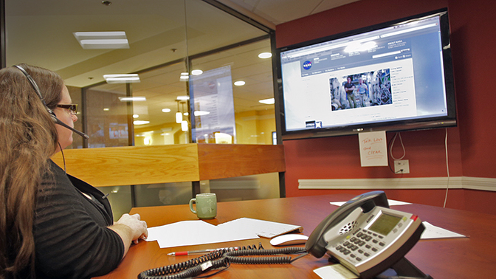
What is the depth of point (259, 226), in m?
0.940
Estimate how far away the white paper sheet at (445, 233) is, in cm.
78.3
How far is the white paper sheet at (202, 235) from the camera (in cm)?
90.0
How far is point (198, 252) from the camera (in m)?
0.726
